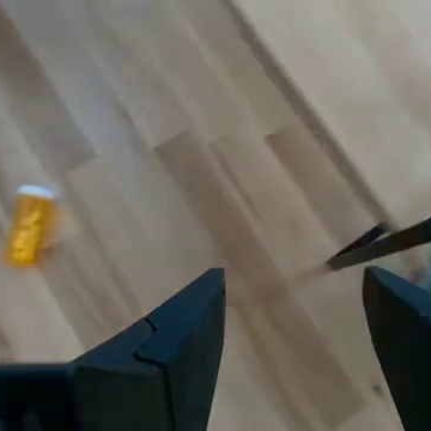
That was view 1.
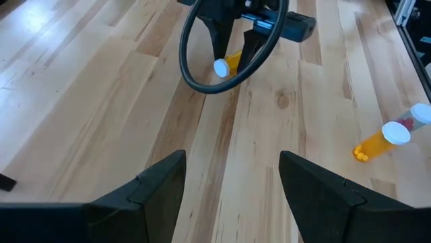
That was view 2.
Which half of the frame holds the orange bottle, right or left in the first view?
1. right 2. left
2. left
